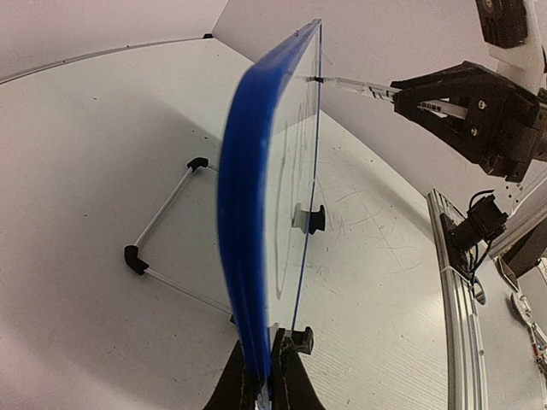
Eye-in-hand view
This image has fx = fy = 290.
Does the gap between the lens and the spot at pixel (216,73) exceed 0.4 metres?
yep
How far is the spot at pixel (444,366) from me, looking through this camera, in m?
about 0.311 metres
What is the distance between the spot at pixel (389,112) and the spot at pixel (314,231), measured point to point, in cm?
about 46.5 centimetres
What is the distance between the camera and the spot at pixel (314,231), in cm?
about 35.3 centimetres
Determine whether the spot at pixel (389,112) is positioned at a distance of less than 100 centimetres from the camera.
yep
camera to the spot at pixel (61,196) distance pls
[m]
about 0.215 metres
